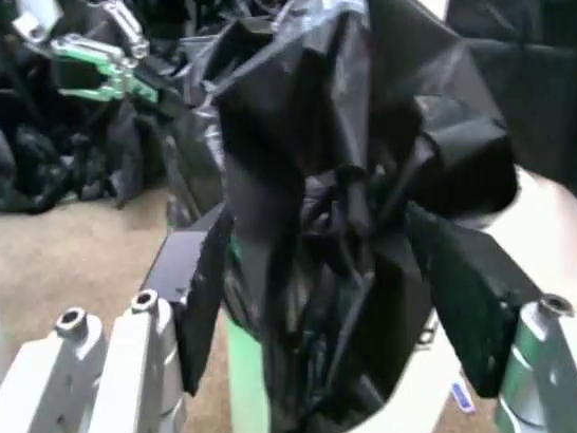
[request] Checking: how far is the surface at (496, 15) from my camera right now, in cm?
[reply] Roughly 43.7 centimeters.
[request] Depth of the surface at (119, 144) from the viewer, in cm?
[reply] Roughly 70.1 centimeters.
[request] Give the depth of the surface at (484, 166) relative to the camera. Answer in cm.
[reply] Roughly 14.0 centimeters.
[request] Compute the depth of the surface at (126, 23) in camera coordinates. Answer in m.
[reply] Roughly 0.327 meters.
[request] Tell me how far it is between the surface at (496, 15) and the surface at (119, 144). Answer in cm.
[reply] Roughly 66.4 centimeters.
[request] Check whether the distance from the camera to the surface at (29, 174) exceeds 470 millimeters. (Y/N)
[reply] Y.
